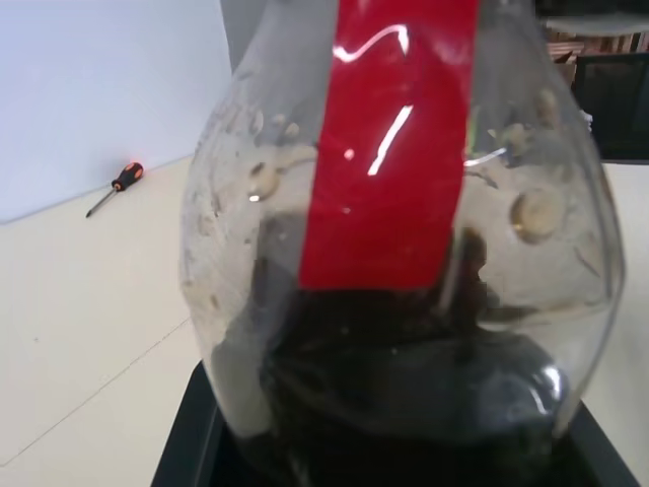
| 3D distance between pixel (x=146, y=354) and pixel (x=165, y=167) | 51.7cm. |
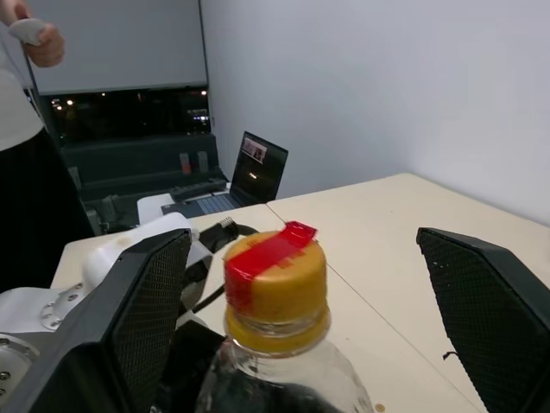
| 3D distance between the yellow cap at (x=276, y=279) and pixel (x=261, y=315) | 1.1cm. |
